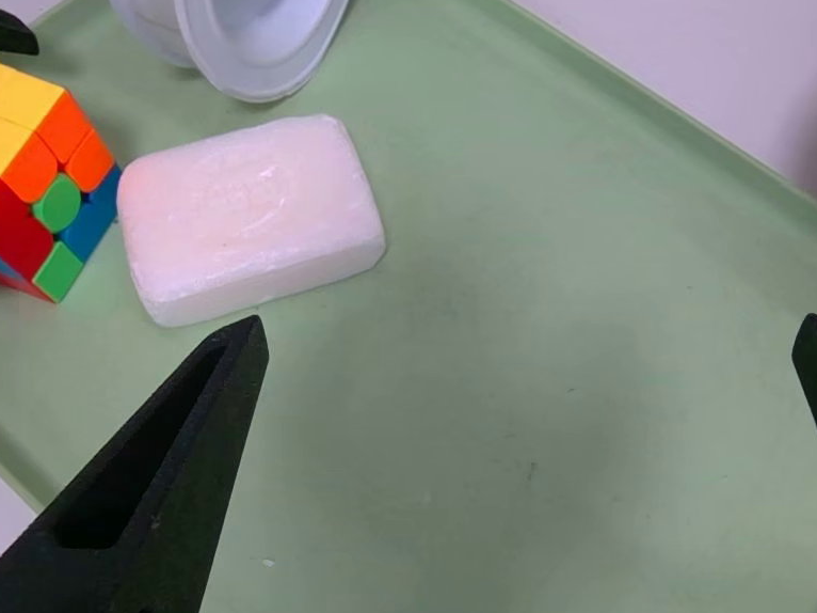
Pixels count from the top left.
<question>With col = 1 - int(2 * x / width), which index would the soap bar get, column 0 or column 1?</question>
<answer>Column 1</answer>
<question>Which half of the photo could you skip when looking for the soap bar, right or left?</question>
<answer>Right</answer>
